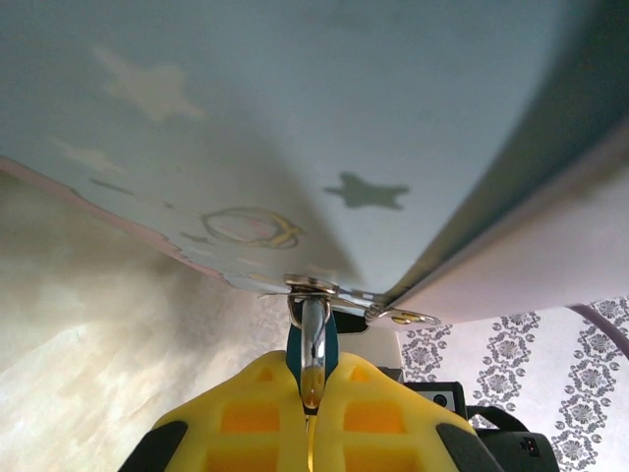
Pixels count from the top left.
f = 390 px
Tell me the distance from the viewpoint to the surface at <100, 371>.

0.119 m

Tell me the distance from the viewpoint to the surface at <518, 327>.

0.659 m

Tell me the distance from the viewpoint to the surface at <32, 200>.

0.078 m

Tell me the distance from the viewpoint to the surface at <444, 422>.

0.064 m

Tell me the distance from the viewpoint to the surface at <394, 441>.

0.059 m

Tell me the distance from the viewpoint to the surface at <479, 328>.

0.666 m

